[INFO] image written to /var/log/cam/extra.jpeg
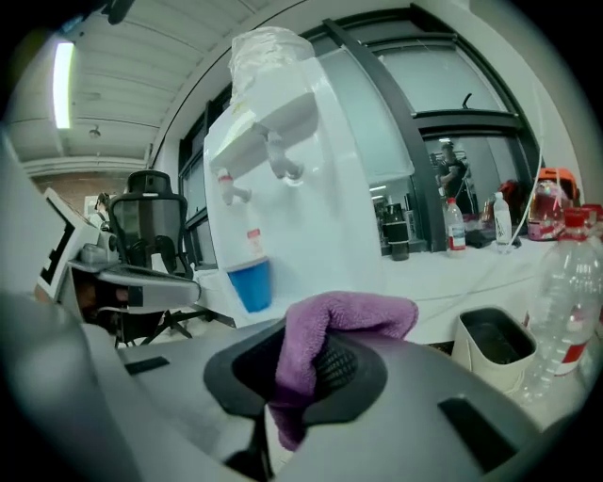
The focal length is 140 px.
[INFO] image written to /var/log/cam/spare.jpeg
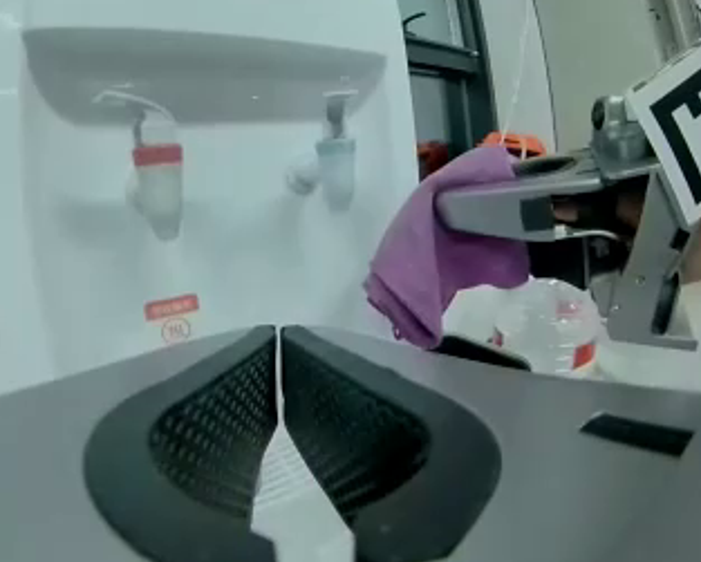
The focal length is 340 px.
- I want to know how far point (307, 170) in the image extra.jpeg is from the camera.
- 18.9 centimetres.
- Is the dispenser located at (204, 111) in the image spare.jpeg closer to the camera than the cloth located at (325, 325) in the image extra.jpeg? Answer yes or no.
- No.
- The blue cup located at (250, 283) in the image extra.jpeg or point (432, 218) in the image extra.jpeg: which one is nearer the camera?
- The blue cup located at (250, 283) in the image extra.jpeg.
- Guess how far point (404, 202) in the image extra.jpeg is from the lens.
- 63.0 centimetres.
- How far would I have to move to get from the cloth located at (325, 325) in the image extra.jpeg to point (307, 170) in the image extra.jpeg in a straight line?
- 19.1 centimetres.
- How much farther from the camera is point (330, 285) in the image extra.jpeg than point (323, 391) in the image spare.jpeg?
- 9.8 centimetres.
